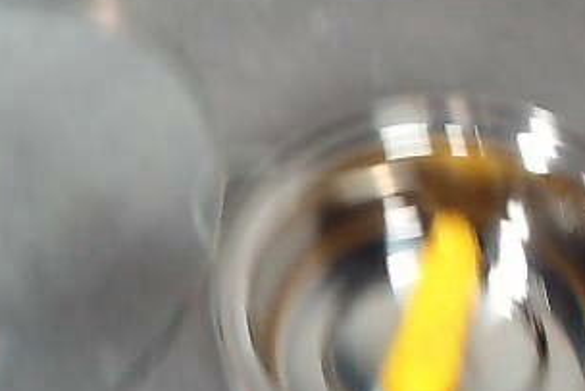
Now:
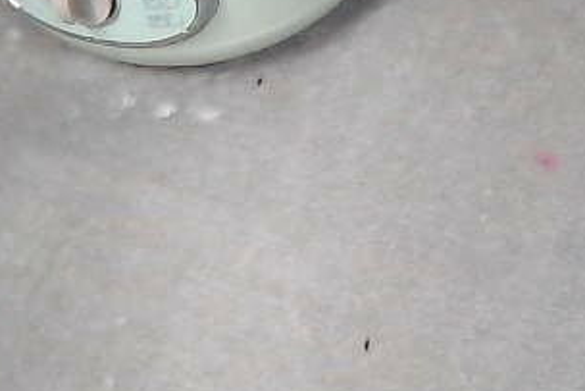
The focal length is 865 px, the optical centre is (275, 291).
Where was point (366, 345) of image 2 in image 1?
out of view
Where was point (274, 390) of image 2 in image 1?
out of view
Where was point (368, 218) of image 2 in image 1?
out of view
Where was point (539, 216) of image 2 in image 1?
out of view
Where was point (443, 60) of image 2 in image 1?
out of view
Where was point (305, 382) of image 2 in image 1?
out of view
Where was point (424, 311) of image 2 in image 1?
out of view
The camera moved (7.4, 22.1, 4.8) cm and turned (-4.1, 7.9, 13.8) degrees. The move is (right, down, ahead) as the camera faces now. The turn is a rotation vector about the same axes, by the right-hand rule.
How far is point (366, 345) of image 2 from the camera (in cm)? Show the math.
In image 1: out of view, so can't triangulate
Depth by eye ~ 41.2 cm
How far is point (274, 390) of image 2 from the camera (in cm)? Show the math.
In image 1: out of view, so can't triangulate
Depth by eye ~ 40.8 cm
